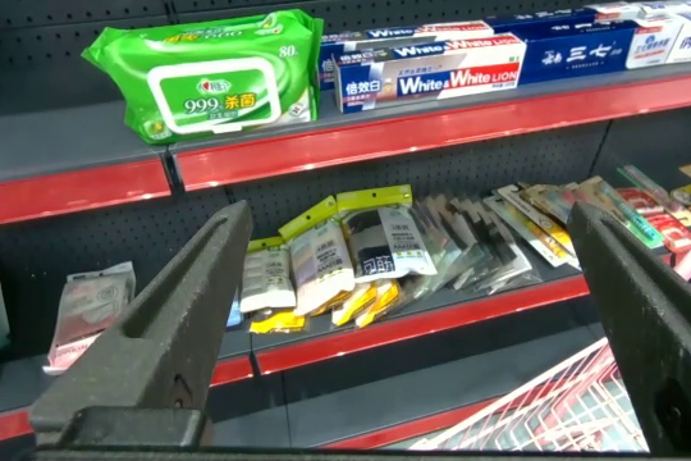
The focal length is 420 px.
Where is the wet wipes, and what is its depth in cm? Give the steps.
Position in the image: (204, 71)
Opposite edges: (117, 88), (316, 67)
Size in pixels = √((316 − 117)² + (88 − 67)²) = 200 px
True size ≈ 18.6 cm
Distance = focal length × true size ÷ size in pixels = 420 × 18.6 ÷ 200 = 39.1 cm
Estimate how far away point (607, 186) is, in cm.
96.6
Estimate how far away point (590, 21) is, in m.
0.53
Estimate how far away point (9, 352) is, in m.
0.75
